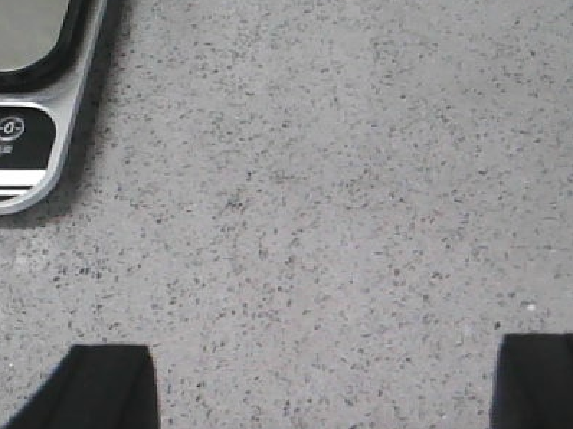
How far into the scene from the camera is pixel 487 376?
25.1cm

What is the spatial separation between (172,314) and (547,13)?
23.2 centimetres

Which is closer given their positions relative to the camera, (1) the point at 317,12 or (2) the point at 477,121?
(2) the point at 477,121

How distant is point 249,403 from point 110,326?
61mm

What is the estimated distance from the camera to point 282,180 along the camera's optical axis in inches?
11.83

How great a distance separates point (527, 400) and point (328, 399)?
6.39 inches

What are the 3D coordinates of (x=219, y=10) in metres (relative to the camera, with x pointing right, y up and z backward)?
(-0.034, 0.103, -0.357)

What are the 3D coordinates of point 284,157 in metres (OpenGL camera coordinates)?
(-0.001, 0.025, -0.307)

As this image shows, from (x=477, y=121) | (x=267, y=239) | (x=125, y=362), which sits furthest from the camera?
(x=477, y=121)

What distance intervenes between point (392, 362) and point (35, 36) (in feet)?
0.650

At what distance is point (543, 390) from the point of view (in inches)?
3.66

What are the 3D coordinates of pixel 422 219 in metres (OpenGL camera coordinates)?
(0.055, -0.002, -0.287)

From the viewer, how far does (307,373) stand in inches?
10.05

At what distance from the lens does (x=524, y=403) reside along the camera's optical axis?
0.094 meters

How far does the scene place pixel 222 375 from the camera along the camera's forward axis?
0.257 metres

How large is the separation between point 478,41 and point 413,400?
0.592 feet

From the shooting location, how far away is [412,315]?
265mm

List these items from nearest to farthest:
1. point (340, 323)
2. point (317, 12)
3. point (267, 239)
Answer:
1. point (340, 323)
2. point (267, 239)
3. point (317, 12)

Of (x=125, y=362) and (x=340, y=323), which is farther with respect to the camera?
(x=340, y=323)

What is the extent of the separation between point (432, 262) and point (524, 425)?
18.4cm

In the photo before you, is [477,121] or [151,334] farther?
[477,121]

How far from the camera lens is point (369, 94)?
0.324 meters

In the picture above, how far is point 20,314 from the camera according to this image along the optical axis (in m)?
0.274
